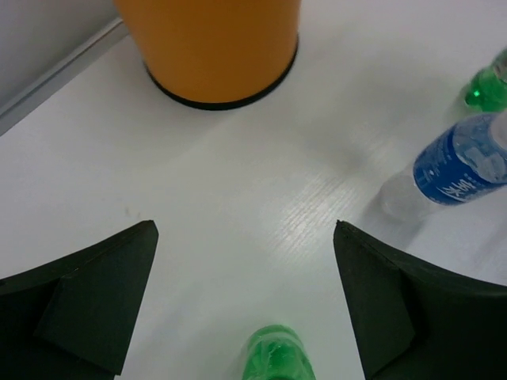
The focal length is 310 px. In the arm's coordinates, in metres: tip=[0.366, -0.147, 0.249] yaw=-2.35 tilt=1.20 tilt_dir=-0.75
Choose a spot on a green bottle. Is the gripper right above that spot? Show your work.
Green bottle: at (277, 355)
Going straight down, the gripper lands at: (266, 268)
Error right in the image ≈ 0.012 m
Error up in the image ≈ -0.076 m
Image right, in the arm's axes = (cos(yaw), sin(yaw)) = (cos(-2.35), sin(-2.35)) = (-0.703, -0.711)
Image up, in the arm's axes = (-sin(yaw), cos(yaw)) = (0.711, -0.703)
Move = error right × image right + error up × image up = 0.012 × (-0.703, -0.711) + (-0.076) × (0.711, -0.703) = (-0.062, 0.045) m
New position = tip + move = (0.366, -0.147) + (-0.062, 0.045) = (0.304, -0.102) m
Length of the move = √((-0.062)² + 0.045²) = 0.077 m
Lined up (within 0.02 m)? 0.077 ≥ 0.02, so no
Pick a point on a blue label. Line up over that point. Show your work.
Blue label: at (444, 178)
Going straight down, the gripper lands at: (266, 268)
Error right in the image ≈ 0.159 m
Error up in the image ≈ 0.061 m
Image right, in the arm's axes = (cos(yaw), sin(yaw)) = (cos(-2.35), sin(-2.35)) = (-0.703, -0.711)
Image up, in the arm's axes = (-sin(yaw), cos(yaw)) = (0.711, -0.703)
Move = error right × image right + error up × image up = 0.159 × (-0.703, -0.711) + 0.061 × (0.711, -0.703) = (-0.068, -0.156) m
New position = tip + move = (0.366, -0.147) + (-0.068, -0.156) = (0.298, -0.303) m
Length of the move = √((-0.068)² + (-0.156)²) = 0.170 m
Lined up to begin with (within 0.02 m)? 0.170 ≥ 0.02, so no
